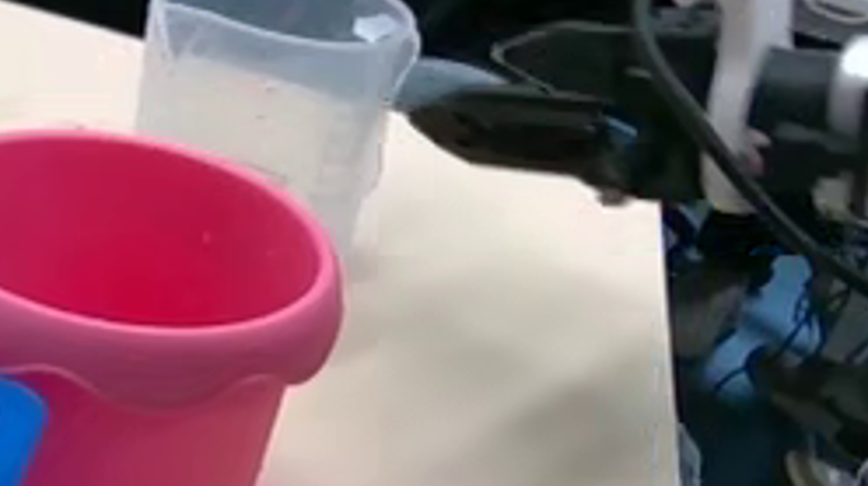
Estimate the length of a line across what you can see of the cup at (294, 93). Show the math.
Real size ≈ 8.4 cm
Edges: (144, 46), (384, 122)
Size in pixels = √((384 − 144)² + (122 − 46)²) = 252 px
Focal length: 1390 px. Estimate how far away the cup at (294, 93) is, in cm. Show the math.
Distance from the camera = focal length × real size ÷ size in pixels = 1390 × 8.4 ÷ 252 = 46.3 cm
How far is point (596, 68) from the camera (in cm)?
45.6
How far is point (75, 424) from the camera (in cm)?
29.7
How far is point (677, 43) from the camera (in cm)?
44.0
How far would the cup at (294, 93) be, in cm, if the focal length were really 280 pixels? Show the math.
Distance from the camera = focal length × real size ÷ size in pixels = 280 × 8.4 ÷ 252 = 9.3 cm
